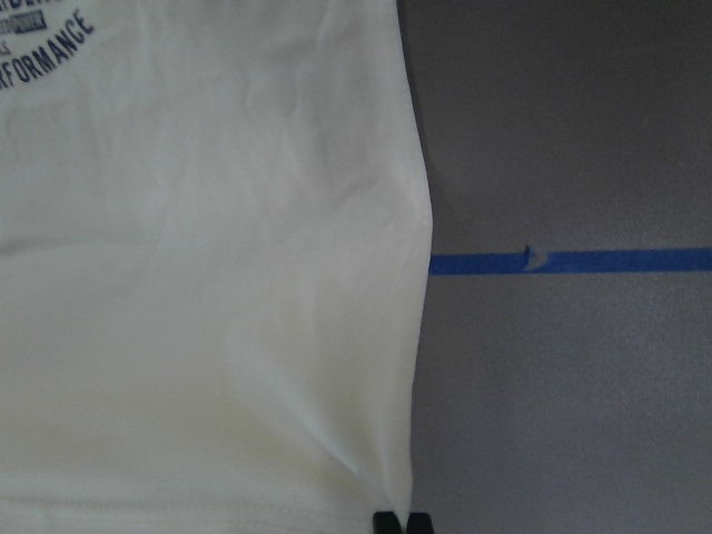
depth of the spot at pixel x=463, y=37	186 millimeters
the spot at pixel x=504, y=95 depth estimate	192 millimeters
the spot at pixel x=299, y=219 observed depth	237 millimeters
